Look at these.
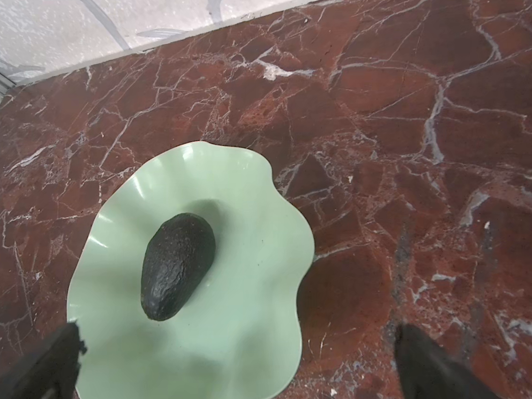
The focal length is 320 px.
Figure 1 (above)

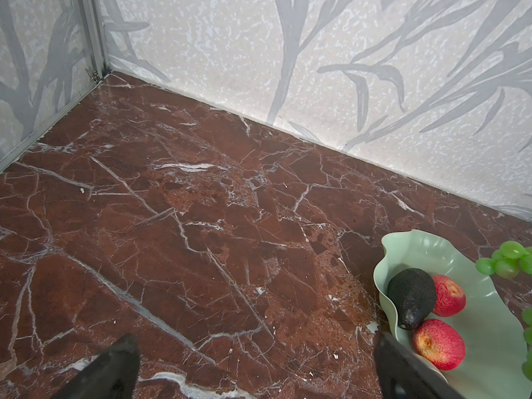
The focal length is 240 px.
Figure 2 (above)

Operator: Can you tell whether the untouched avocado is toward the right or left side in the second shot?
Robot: right
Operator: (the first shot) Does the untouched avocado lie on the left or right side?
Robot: left
